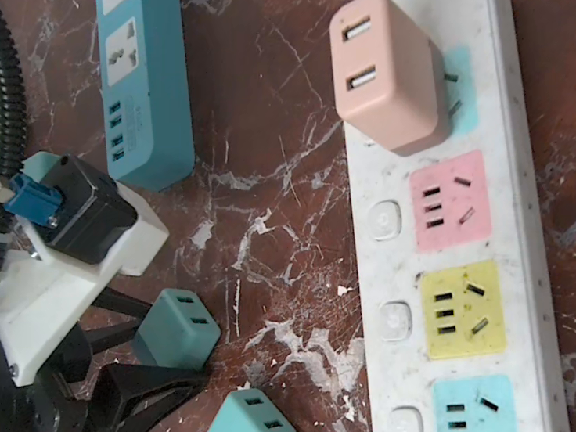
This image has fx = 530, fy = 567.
What depth does the camera see the white power strip near 387,374 at? ~218 millimetres
distance from camera to the spot at pixel 432,230? ~215 millimetres
How far is it from the white power strip near 387,374 over to the spot at pixel 131,376? ~138 millimetres
The spot at pixel 131,376 and the spot at pixel 570,315: which is further from the camera? the spot at pixel 131,376
Which sits closer to the camera, the spot at pixel 135,313 or the spot at pixel 178,35, in this frame? the spot at pixel 135,313
distance from camera to the spot at pixel 543,230? ~211 millimetres
